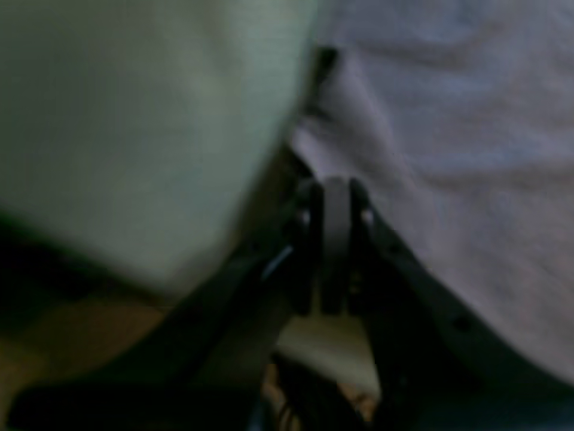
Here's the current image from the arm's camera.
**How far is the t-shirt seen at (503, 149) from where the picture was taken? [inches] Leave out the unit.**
7.9

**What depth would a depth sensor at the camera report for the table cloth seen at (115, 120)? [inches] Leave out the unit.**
5.9

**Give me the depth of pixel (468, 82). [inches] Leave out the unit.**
7.5

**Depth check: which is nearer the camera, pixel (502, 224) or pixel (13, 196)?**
pixel (13, 196)

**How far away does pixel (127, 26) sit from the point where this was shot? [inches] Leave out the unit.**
5.8

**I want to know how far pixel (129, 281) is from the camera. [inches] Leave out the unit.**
6.1

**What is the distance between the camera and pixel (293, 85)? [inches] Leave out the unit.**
6.5

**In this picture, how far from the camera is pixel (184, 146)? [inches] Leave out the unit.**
6.2

